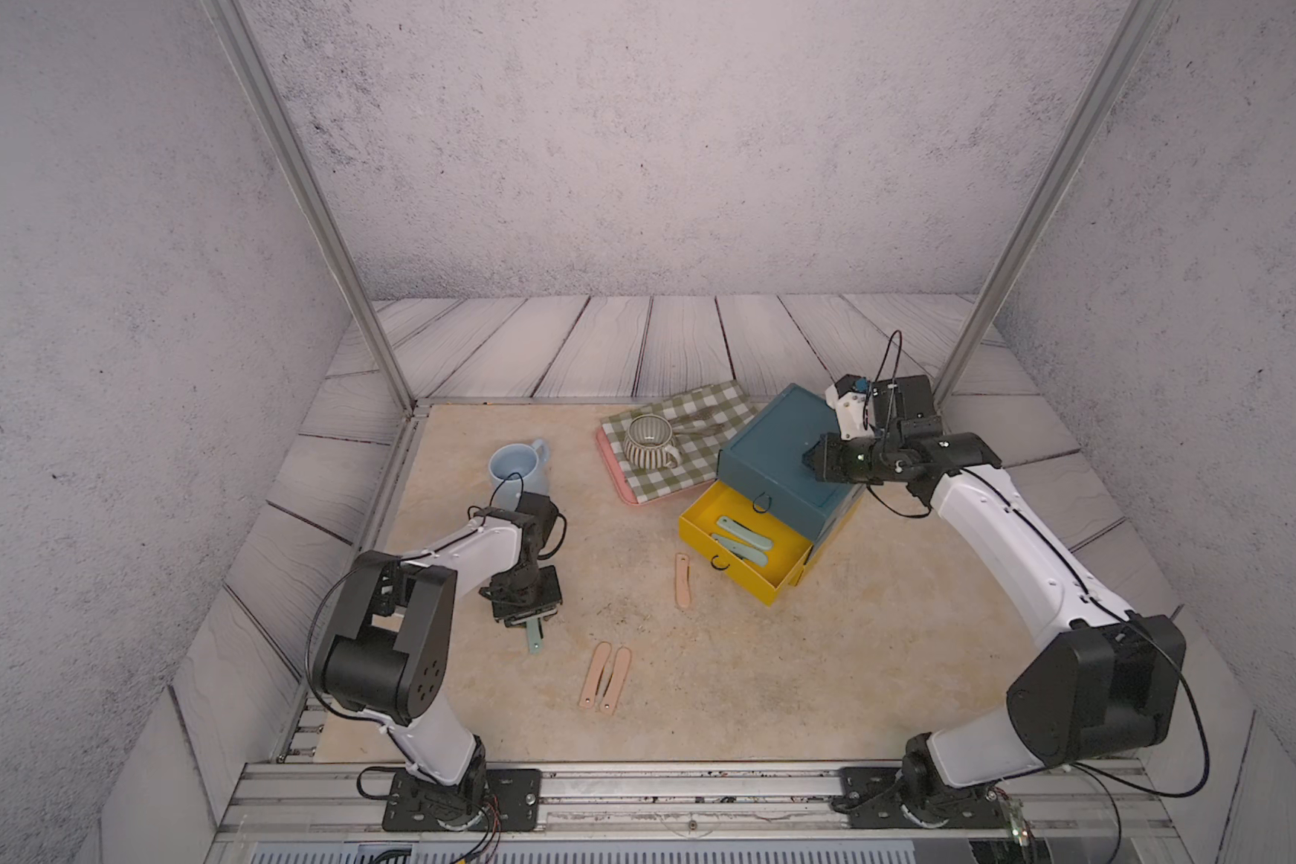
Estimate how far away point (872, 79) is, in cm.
80.8
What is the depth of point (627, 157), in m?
0.890
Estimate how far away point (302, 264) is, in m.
0.919
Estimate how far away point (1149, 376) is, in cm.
75.6
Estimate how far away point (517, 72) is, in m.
0.801
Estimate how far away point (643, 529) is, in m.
1.022
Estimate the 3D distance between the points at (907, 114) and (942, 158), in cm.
10.3
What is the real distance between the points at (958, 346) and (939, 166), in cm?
39.0
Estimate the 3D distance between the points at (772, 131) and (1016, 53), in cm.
33.6
